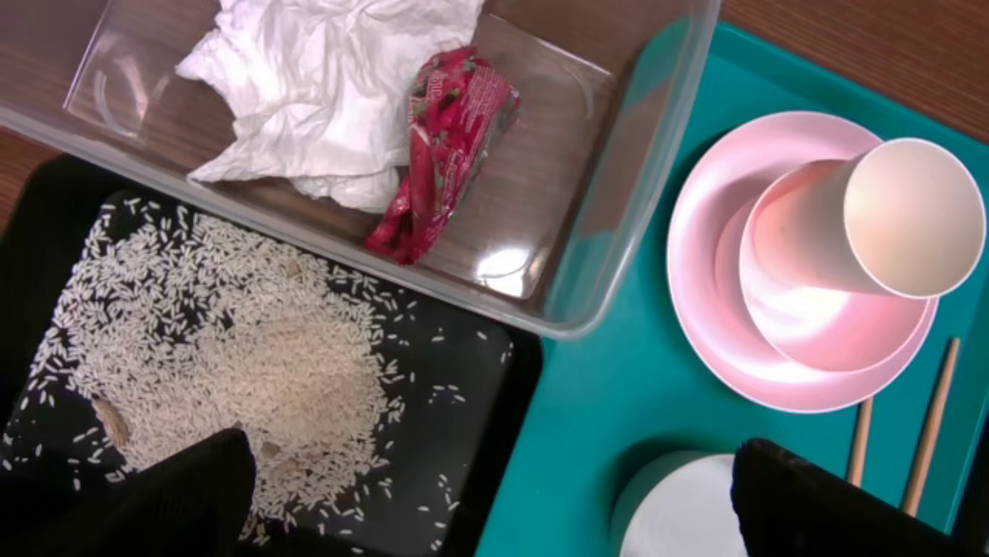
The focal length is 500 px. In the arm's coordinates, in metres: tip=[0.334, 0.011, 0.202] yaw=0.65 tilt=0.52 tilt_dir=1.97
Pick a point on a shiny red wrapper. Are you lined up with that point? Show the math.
Shiny red wrapper: pixel (465, 99)
Where the gripper would land: (445, 352)
Offset right in the picture ≈ 0.007 m
Offset up in the picture ≈ 0.137 m
Picture right, in the arm's axes = (cos(yaw), sin(yaw)) = (cos(0.65), sin(0.65)) = (0.796, 0.605)
Picture up, in the arm's axes = (-sin(yaw), cos(yaw)) = (-0.605, 0.796)
Move = offset right * picture right + offset up * picture up = 0.007 * (0.796, 0.605) + 0.137 * (-0.605, 0.796) = (-0.077, 0.113) m
Target = tip + move = (0.334, 0.011) + (-0.077, 0.113) = (0.257, 0.124) m
Length of the move = sqrt((-0.077)^2 + 0.113^2) = 0.137 m
Lined up (within 0.02 m)? 0.137 >= 0.02, so no
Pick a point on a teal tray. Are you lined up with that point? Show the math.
Teal tray: pixel (629, 403)
Where the gripper would land: (445, 352)
Offset right in the picture ≈ 0.116 m
Offset up in the picture ≈ -0.032 m
Picture right, in the arm's axes = (cos(yaw), sin(yaw)) = (cos(0.65), sin(0.65)) = (0.796, 0.605)
Picture up, in the arm's axes = (-sin(yaw), cos(yaw)) = (-0.605, 0.796)
Move = offset right * picture right + offset up * picture up = 0.116 * (0.796, 0.605) + (-0.032) * (-0.605, 0.796) = (0.112, 0.045) m
Target = tip + move = (0.334, 0.011) + (0.112, 0.045) = (0.446, 0.056) m
Length of the move = sqrt(0.112^2 + 0.045^2) = 0.121 m
Lined up (within 0.02 m)? 0.121 >= 0.02, so no
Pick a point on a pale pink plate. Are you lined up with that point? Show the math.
Pale pink plate: pixel (784, 140)
Where the gripper would land: (445, 352)
Offset right in the picture ≈ 0.213 m
Offset up in the picture ≈ 0.135 m
Picture right, in the arm's axes = (cos(yaw), sin(yaw)) = (cos(0.65), sin(0.65)) = (0.796, 0.605)
Picture up, in the arm's axes = (-sin(yaw), cos(yaw)) = (-0.605, 0.796)
Move = offset right * picture right + offset up * picture up = 0.213 * (0.796, 0.605) + 0.135 * (-0.605, 0.796) = (0.088, 0.236) m
Target = tip + move = (0.334, 0.011) + (0.088, 0.236) = (0.422, 0.247) m
Length of the move = sqrt(0.088^2 + 0.236^2) = 0.252 m
Lined up (within 0.02 m)? 0.252 >= 0.02, so no
